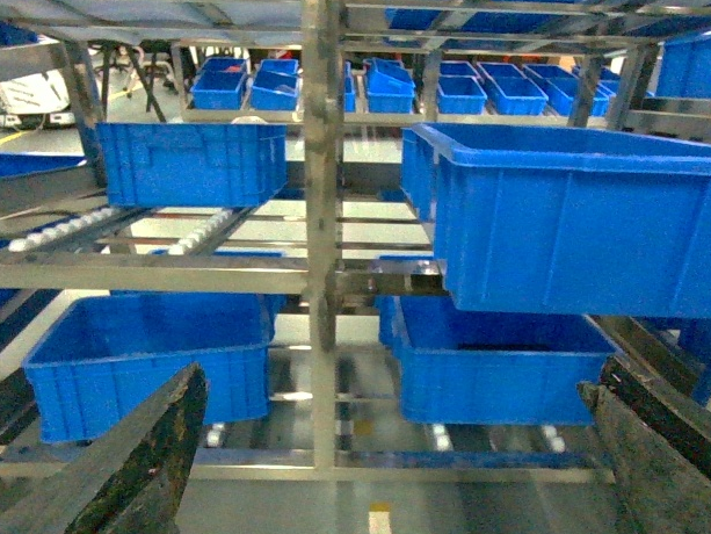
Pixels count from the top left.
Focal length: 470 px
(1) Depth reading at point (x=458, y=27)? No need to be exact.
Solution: I'd estimate 0.93 m.
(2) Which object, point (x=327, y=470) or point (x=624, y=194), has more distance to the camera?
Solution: It's point (x=327, y=470).
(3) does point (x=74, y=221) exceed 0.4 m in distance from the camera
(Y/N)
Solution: Y
